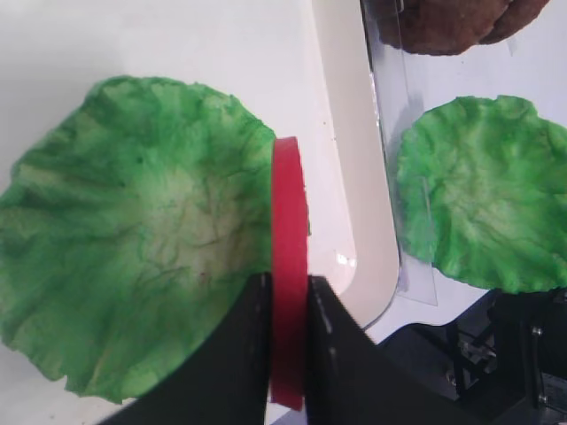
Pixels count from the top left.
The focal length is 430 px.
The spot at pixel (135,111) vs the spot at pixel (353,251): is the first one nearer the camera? Yes
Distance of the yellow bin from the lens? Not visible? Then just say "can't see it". can't see it
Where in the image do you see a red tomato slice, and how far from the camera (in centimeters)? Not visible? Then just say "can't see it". (288,204), 10.6 cm
